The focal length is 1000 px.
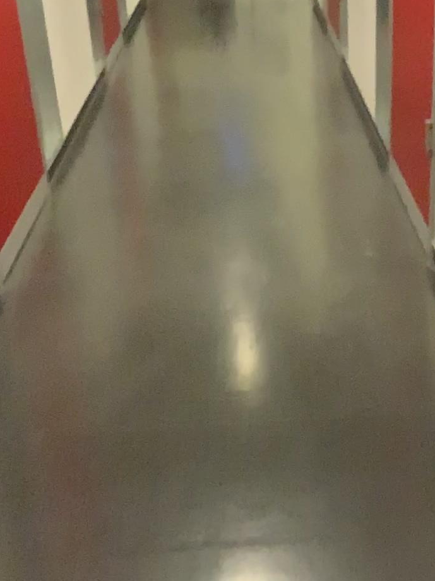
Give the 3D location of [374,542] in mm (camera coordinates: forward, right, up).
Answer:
(2114, 337, -542)

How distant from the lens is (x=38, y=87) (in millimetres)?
4284

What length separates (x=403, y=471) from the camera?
2.35 m

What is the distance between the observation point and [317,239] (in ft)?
12.2

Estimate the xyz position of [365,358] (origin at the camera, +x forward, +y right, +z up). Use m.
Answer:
(2.86, 0.43, -0.20)

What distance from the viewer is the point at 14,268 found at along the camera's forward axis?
12.0 ft

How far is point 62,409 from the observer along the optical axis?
2725 mm

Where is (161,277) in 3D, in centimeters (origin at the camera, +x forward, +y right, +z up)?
(349, -19, 4)

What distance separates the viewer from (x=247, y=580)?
2030 mm

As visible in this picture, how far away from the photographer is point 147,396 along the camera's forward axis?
2.76 metres

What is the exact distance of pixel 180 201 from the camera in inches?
166

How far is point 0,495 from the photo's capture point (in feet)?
7.79
